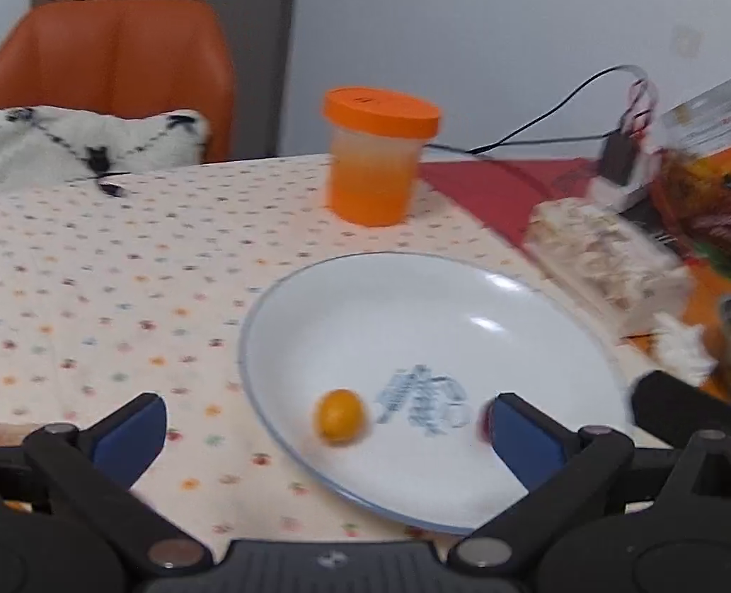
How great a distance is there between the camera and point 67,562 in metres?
0.052

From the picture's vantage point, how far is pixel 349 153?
434 mm

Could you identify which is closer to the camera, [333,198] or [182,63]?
[333,198]

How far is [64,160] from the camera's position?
2.292ft

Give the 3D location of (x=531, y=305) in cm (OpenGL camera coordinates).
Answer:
(10.7, -0.6, -32.9)

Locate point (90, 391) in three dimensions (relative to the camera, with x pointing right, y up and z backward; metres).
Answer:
(-0.145, -0.052, -0.251)

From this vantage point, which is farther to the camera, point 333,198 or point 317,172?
point 317,172

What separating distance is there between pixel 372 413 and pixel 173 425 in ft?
0.335

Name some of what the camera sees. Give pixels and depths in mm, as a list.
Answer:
- white plate (443, 312): 340 mm
- small orange fruit (338, 418): 240 mm
- orange chair (110, 71): 796 mm

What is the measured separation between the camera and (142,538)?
6.2 cm

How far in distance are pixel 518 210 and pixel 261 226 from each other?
285 mm

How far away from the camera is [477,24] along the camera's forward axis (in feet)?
3.384

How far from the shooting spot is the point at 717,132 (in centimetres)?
62.4

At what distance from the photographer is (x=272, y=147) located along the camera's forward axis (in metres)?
1.905

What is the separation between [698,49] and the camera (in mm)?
654

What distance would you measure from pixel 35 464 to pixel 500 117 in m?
1.113

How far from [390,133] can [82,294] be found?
0.867 feet

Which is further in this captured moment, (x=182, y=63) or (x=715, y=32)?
(x=182, y=63)
